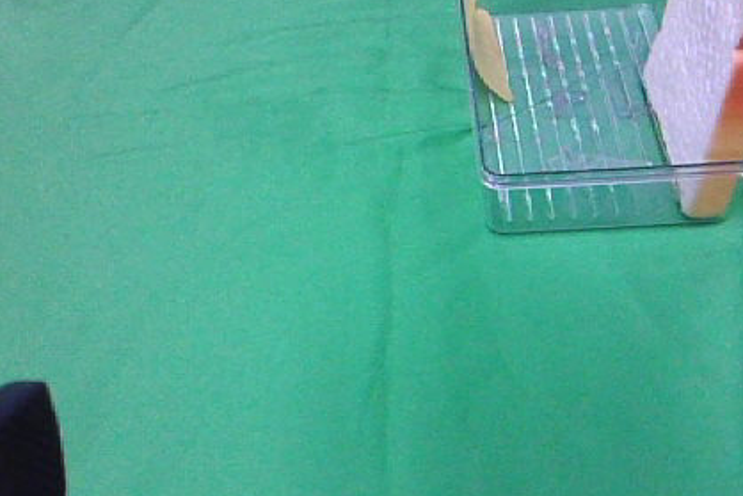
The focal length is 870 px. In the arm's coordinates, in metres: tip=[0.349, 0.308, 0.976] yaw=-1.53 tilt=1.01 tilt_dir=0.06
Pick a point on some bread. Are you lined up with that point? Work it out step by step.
Bread: pixel (729, 18)
Spot straight below the gripper: below the image
Offset right in the image: about 0.134 m
Offset up in the image: about 0.241 m
Image right, in the arm's axes = (cos(yaw), sin(yaw)) = (cos(-1.53), sin(-1.53)) = (0.041, -0.999)
Image up, in the arm's axes = (-sin(yaw), cos(yaw)) = (0.999, 0.041)
Move = offset right * image right + offset up * image up = 0.134 * (0.041, -0.999) + 0.241 * (0.999, 0.041) = (0.246, -0.124) m
Goal = tip + move = (0.349, 0.308) + (0.246, -0.124) = (0.595, 0.184) m
Length of the move = sqrt(0.246^2 + (-0.124)^2) = 0.275 m
Lined up (within 0.02 m)? 0.275 >= 0.02, so no
